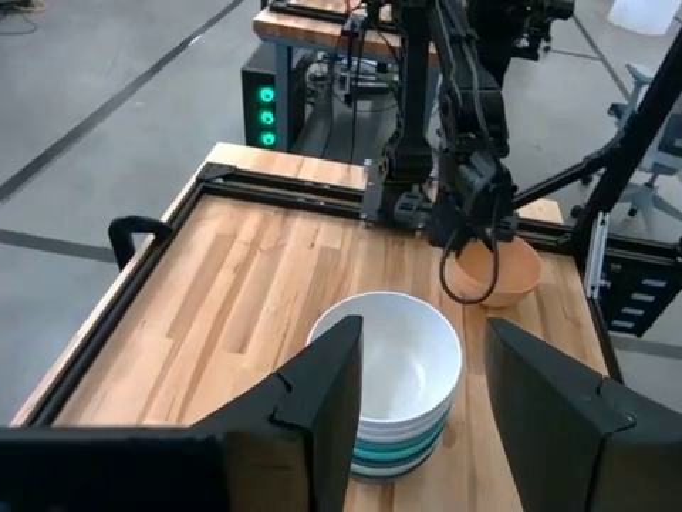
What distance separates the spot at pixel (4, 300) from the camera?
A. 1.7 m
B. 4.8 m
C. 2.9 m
A
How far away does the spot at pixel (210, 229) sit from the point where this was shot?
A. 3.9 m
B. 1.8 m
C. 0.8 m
C
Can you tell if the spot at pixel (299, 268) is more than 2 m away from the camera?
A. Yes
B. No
B
